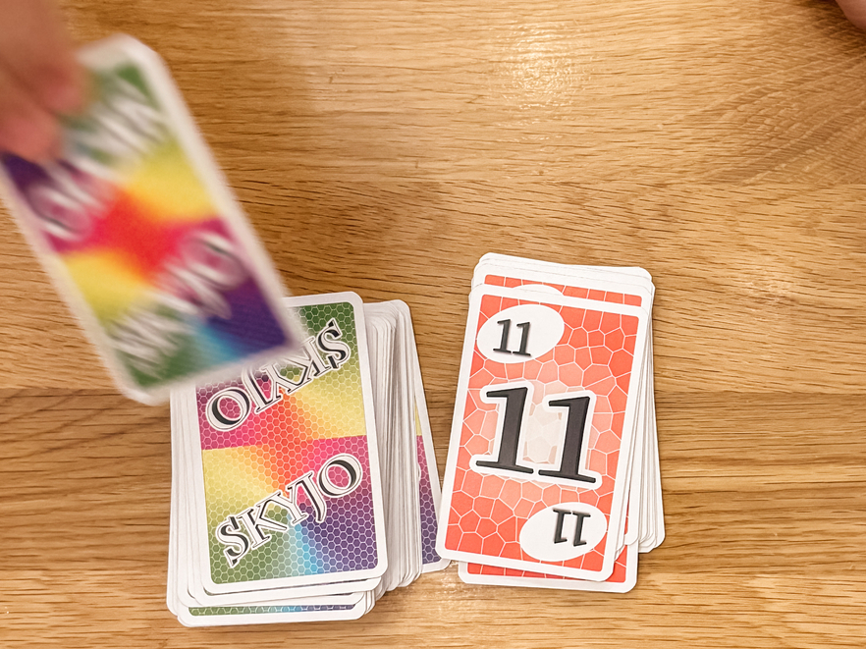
[INFO] the face-down card with rainbow back at (145, 232) - width: 5 centimetres
[INFO] viewer distance to the face-down card with rainbow back at (145, 232): 62 centimetres
[INFO] the face-down card with rainbow back at (145, 232) maximum length: 9 centimetres
